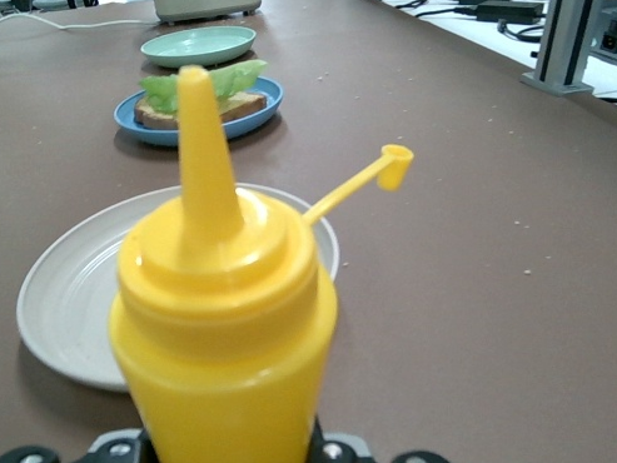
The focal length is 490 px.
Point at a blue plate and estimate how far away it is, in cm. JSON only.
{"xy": [142, 134], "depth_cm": 51.4}
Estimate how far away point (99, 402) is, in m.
0.253
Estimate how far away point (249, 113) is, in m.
0.558
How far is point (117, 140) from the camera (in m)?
0.557
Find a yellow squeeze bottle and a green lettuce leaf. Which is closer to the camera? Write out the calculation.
Yellow squeeze bottle: at (225, 304), depth: about 7.1 cm
Green lettuce leaf: at (230, 79), depth: about 53.3 cm
Comparison: 7.1 < 53.3
Closer: yellow squeeze bottle
